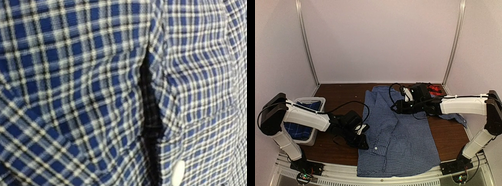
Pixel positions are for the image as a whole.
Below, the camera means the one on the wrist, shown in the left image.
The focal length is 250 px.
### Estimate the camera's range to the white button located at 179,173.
10.9 centimetres or so.

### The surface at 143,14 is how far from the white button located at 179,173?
~7.2 centimetres

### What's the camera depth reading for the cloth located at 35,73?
Estimated at 6.4 centimetres.

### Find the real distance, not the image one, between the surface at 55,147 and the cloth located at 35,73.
It's about 2.2 centimetres.

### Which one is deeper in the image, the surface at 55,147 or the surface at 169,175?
The more distant is the surface at 169,175.

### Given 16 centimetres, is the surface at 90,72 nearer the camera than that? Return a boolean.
True

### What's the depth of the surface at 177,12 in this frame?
About 9.5 centimetres.

